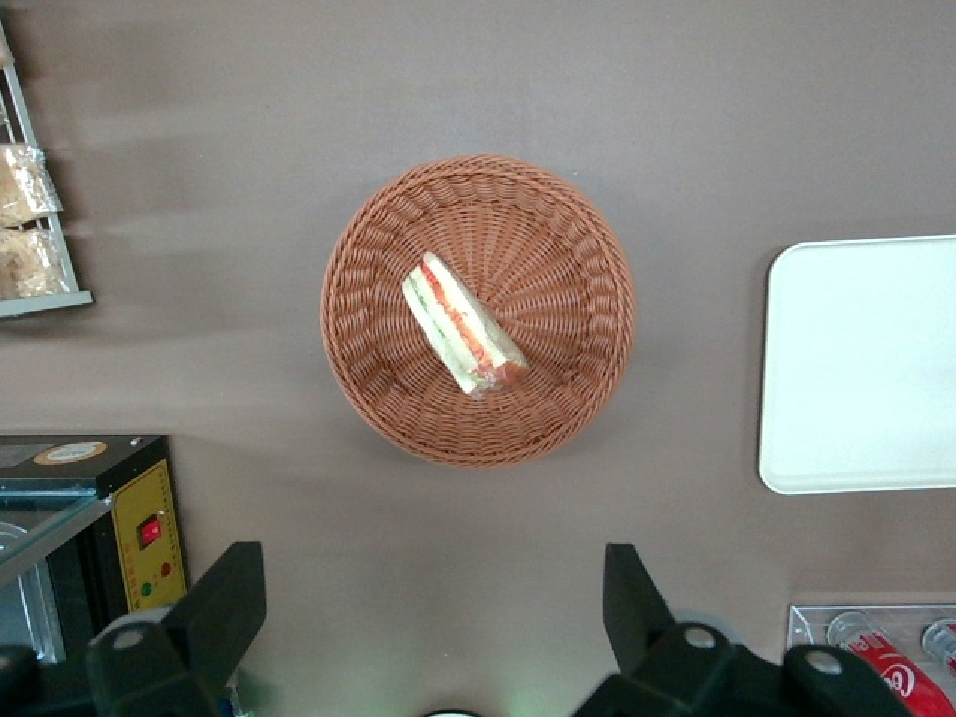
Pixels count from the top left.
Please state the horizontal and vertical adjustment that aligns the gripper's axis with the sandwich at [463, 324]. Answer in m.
left by 0.002 meters / up by 0.031 meters
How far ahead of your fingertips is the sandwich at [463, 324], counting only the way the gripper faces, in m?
0.343 meters
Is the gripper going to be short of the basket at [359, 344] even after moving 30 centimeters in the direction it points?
yes
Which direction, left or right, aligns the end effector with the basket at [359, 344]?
left
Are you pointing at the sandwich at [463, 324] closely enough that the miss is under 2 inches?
yes
